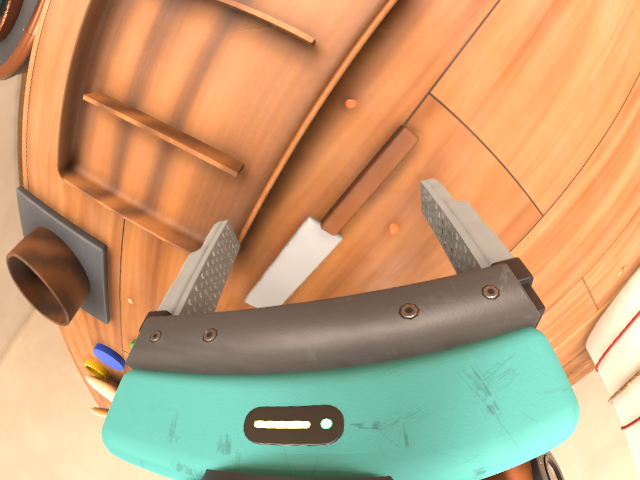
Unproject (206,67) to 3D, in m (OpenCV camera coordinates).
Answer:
(-0.062, -0.094, 0.119)

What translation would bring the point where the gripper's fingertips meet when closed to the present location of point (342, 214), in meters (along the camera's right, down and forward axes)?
(0.011, -0.001, 0.011)

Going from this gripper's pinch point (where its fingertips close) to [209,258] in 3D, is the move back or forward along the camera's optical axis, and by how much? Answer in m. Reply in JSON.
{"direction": "back", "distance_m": 0.026}

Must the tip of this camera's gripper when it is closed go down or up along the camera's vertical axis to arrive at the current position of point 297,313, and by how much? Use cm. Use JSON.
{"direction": "down", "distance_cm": 3.2}

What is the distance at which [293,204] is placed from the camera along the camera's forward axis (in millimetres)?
171

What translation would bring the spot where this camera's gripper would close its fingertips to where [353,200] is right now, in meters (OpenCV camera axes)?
(0.017, -0.009, 0.005)

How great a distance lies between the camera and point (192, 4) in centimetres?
9.6

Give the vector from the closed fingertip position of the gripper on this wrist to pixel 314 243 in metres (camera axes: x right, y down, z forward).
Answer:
(-0.006, 0.017, 0.031)

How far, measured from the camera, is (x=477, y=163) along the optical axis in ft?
0.489

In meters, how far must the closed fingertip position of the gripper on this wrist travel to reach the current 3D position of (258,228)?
0.053

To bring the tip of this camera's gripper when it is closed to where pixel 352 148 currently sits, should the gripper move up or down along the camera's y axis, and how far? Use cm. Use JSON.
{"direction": "up", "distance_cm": 3.8}

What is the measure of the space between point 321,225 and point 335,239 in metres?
0.017

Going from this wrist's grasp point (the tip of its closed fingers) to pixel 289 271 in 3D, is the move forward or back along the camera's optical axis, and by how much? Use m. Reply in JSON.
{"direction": "forward", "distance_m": 0.045}

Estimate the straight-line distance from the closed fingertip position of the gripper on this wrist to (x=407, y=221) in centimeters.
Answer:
6.1

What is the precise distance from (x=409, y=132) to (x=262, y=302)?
0.168 meters

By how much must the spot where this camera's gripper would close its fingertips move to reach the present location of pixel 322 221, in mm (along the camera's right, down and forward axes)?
(-1, 3, 18)

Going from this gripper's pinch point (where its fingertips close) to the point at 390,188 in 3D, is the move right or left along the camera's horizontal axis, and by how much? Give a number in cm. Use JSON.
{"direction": "right", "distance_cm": 4.1}

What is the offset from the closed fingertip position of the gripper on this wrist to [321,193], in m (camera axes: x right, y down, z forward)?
(-0.001, -0.014, 0.014)

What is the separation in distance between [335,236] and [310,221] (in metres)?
0.020

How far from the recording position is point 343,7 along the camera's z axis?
101 mm
